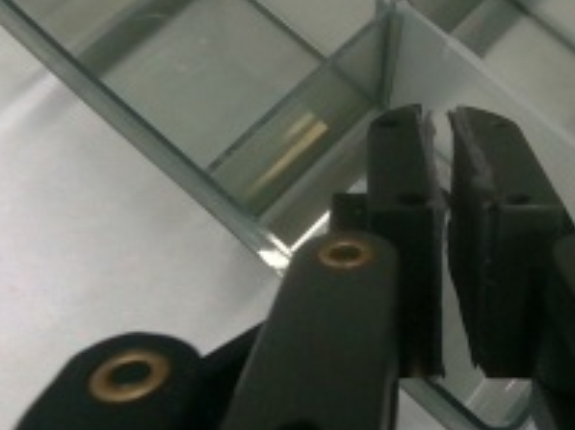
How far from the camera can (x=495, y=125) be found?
94 mm

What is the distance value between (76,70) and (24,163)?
49 mm

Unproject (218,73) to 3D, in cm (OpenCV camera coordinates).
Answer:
(-1.6, -3.5, 16.0)

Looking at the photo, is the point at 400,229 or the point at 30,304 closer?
the point at 400,229

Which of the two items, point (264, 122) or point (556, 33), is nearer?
point (264, 122)

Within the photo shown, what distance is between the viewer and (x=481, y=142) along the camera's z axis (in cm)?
9.0

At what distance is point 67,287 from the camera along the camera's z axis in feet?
0.48

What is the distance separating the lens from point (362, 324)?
6.4 cm

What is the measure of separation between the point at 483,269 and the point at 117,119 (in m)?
0.08

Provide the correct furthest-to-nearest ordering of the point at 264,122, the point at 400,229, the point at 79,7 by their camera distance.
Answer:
the point at 79,7 → the point at 264,122 → the point at 400,229

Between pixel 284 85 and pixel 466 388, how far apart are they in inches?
3.32

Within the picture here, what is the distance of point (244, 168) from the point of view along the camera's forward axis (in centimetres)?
11.9

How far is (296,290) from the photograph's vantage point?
0.231 ft

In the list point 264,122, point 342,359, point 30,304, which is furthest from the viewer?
point 30,304

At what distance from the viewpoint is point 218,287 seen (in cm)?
14.4

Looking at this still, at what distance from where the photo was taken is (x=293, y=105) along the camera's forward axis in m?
0.11

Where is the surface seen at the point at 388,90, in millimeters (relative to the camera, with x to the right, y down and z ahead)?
(24, -29, 143)

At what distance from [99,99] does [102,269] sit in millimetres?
43

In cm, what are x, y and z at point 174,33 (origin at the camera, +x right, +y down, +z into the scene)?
(-2.7, -4.6, 16.5)

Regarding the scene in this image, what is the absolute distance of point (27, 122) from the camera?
0.16 meters

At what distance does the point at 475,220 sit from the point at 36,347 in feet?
0.33

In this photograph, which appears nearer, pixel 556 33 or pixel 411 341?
pixel 411 341
